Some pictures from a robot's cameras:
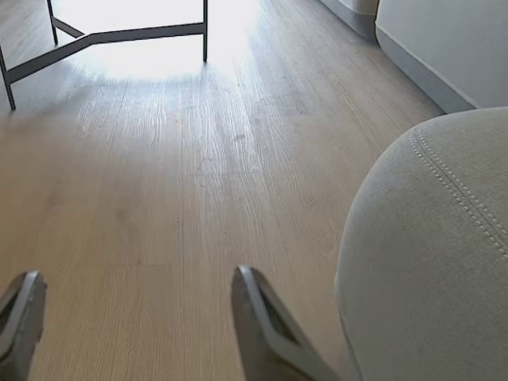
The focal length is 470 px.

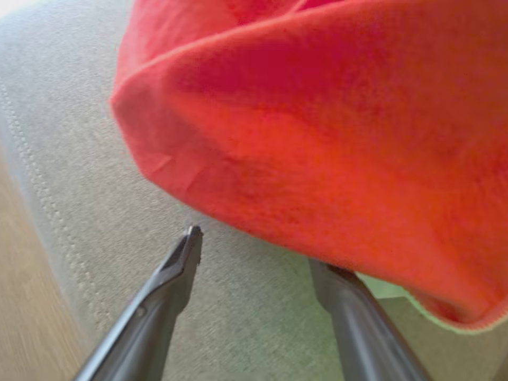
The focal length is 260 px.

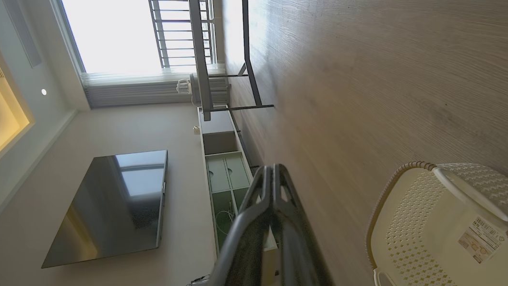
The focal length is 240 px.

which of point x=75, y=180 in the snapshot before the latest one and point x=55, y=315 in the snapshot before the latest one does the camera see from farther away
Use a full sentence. Checking point x=75, y=180 in the snapshot before the latest one against point x=55, y=315 in the snapshot before the latest one, the farther from the camera turns out to be point x=55, y=315 in the snapshot before the latest one.
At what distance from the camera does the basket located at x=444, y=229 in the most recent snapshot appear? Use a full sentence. The distance between the camera and the basket located at x=444, y=229 in the most recent snapshot comes out to 0.43 m.
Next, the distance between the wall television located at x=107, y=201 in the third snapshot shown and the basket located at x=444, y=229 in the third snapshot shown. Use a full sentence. Measured in 3D, the distance from the wall television located at x=107, y=201 in the third snapshot shown to the basket located at x=444, y=229 in the third snapshot shown is 2.18 m.
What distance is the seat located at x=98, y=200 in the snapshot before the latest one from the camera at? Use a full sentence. From where the picture was taken, the seat located at x=98, y=200 in the snapshot before the latest one is about 0.14 m away.
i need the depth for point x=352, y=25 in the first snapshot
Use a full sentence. Looking through the camera, point x=352, y=25 in the first snapshot is about 1.73 m away.
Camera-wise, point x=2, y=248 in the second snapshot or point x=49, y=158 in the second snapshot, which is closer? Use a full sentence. Depth-wise, of point x=2, y=248 in the second snapshot and point x=49, y=158 in the second snapshot, the nearer is point x=49, y=158 in the second snapshot.
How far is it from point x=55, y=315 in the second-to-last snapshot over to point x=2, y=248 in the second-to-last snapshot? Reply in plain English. Straight-line distance, point x=55, y=315 in the second-to-last snapshot to point x=2, y=248 in the second-to-last snapshot: 0.16 m.
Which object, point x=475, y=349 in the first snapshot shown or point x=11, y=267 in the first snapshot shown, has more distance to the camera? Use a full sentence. Seen from the camera, of point x=475, y=349 in the first snapshot shown and point x=11, y=267 in the first snapshot shown the further one is point x=11, y=267 in the first snapshot shown.
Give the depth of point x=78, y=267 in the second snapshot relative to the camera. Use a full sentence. The camera is separated from point x=78, y=267 in the second snapshot by 0.13 m.
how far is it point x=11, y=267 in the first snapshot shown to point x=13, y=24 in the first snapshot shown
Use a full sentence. Between point x=11, y=267 in the first snapshot shown and point x=13, y=24 in the first snapshot shown, the distance is 1.78 m.
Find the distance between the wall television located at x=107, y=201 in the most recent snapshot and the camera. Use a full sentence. The estimated depth of the wall television located at x=107, y=201 in the most recent snapshot from the camera is 1.96 m.
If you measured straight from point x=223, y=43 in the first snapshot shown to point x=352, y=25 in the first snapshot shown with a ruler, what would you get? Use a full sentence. The vector from point x=223, y=43 in the first snapshot shown to point x=352, y=25 in the first snapshot shown has a length of 0.44 m.
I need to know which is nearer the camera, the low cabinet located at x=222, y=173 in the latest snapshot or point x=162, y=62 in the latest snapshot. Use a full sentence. Between the low cabinet located at x=222, y=173 in the latest snapshot and point x=162, y=62 in the latest snapshot, the lens is nearest to the low cabinet located at x=222, y=173 in the latest snapshot.
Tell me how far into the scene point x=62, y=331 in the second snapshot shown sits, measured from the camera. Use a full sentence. The photo places point x=62, y=331 in the second snapshot shown at a depth of 0.39 m.
